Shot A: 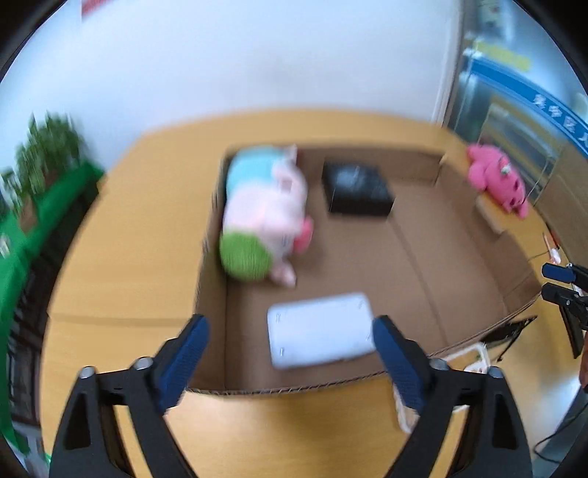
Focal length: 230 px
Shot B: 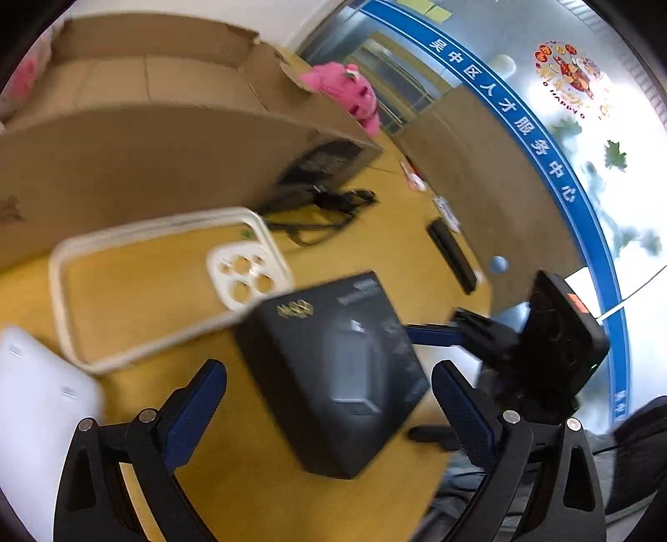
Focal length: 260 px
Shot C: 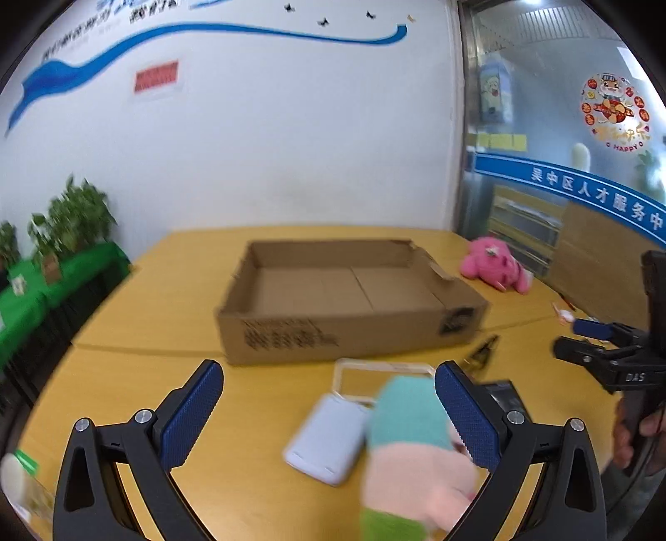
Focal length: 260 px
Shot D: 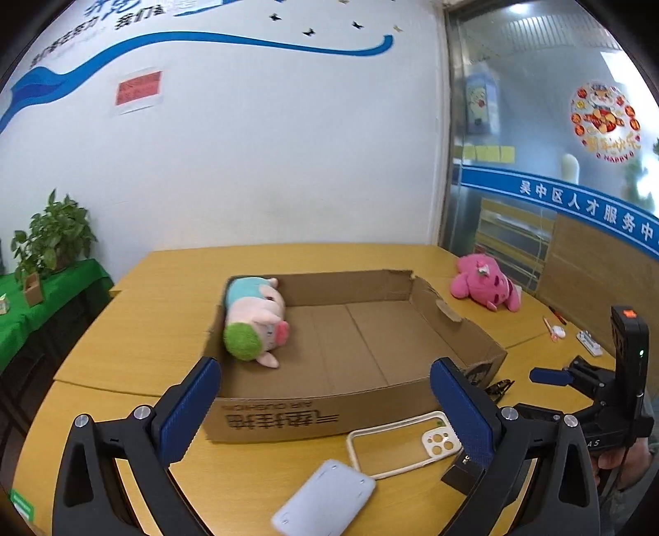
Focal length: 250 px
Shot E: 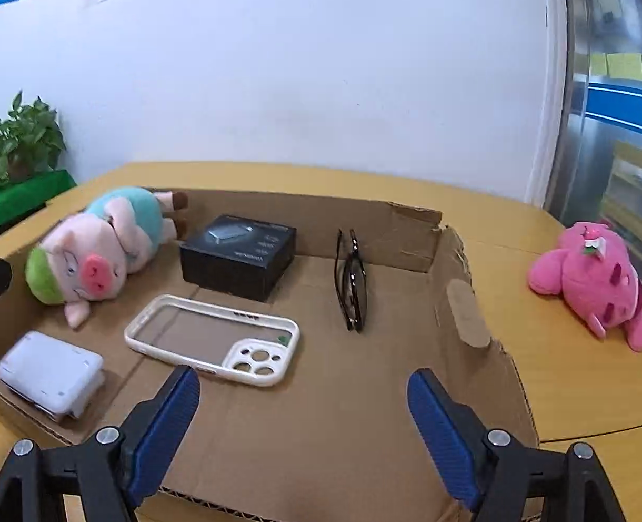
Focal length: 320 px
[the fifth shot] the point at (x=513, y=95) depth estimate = 731 mm
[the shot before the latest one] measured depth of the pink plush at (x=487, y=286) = 604 mm
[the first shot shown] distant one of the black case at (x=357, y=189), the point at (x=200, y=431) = the black case at (x=357, y=189)
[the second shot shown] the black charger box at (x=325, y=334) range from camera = 138 mm
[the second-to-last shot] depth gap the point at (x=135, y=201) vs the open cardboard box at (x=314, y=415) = 548 mm
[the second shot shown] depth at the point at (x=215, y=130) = 101 mm
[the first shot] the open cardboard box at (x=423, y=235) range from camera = 326 mm
